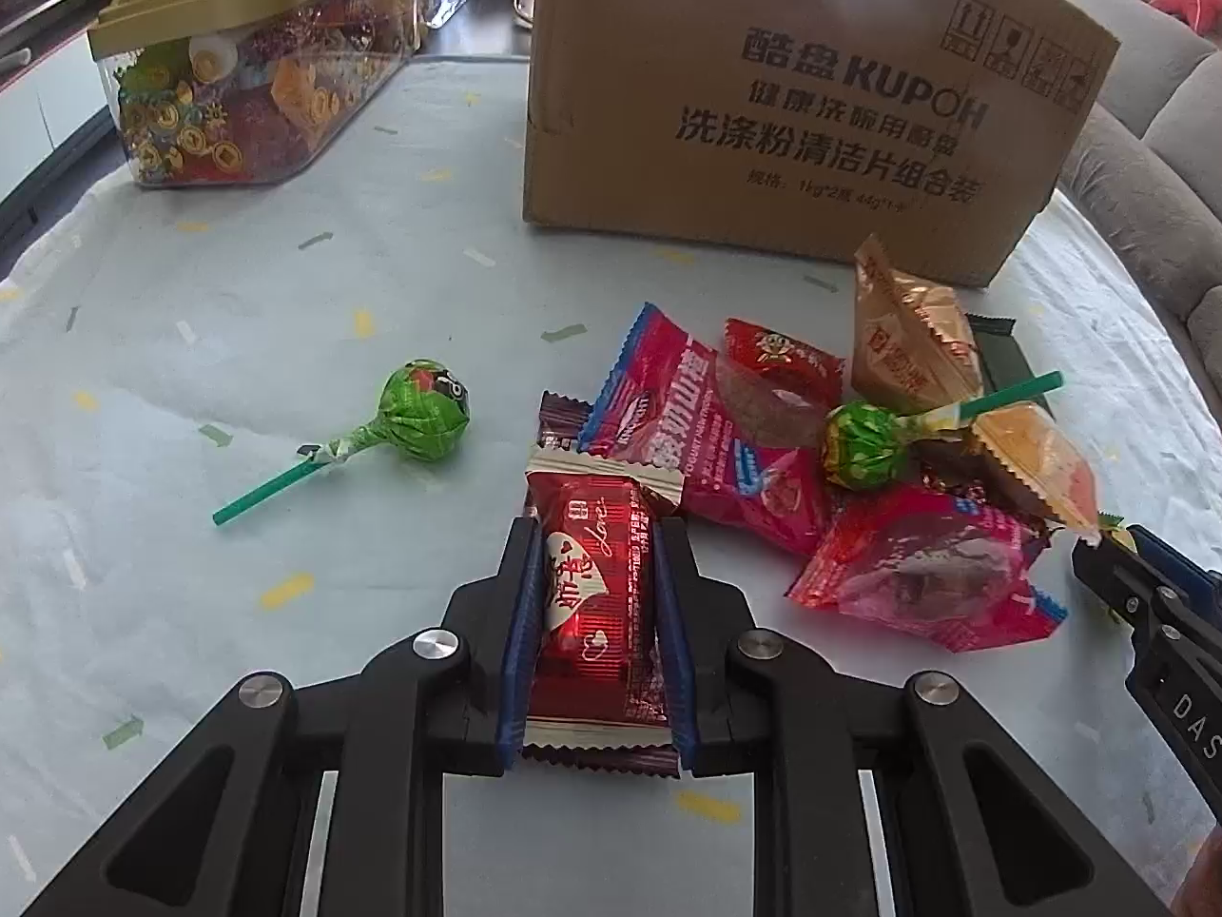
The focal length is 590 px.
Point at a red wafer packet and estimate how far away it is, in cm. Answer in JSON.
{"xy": [790, 363], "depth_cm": 17.5}
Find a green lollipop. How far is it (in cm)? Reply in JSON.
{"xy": [420, 411], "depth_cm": 14.2}
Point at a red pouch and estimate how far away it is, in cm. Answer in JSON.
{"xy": [674, 406], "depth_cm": 14.6}
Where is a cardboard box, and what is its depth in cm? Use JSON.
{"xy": [753, 68], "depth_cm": 16.9}
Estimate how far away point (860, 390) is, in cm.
16.5
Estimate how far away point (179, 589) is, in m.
0.118
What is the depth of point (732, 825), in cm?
10.1
